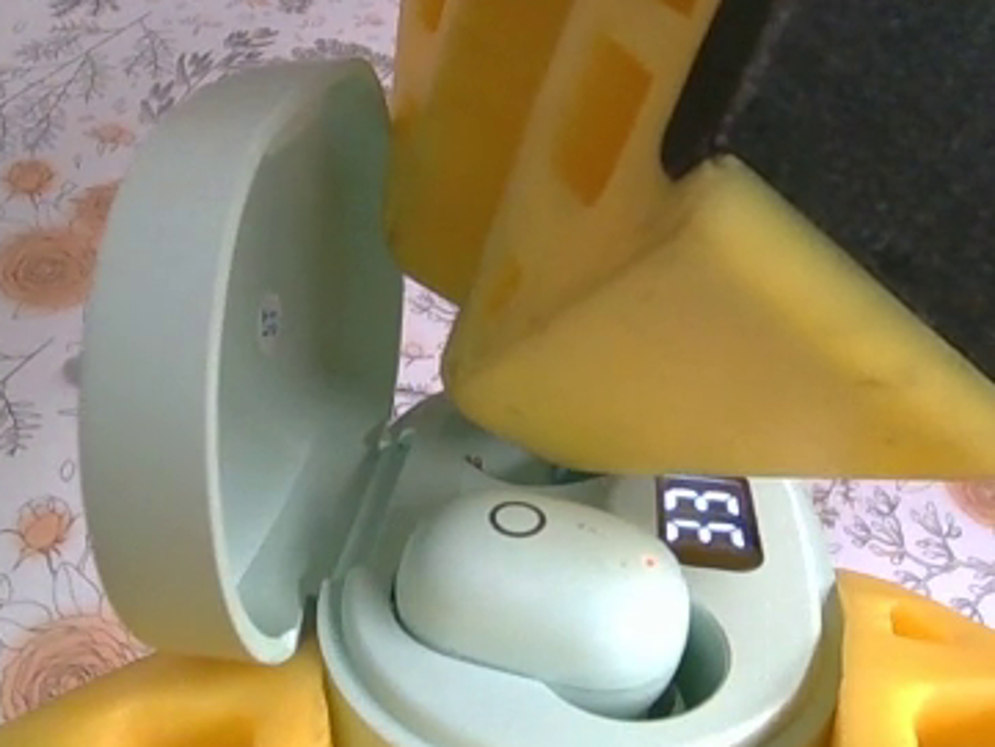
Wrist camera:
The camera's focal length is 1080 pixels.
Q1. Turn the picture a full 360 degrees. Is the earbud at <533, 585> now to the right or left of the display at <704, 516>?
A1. left

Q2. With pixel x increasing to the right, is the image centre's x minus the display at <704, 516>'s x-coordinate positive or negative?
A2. negative

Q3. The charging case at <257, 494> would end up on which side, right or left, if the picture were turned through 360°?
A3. left

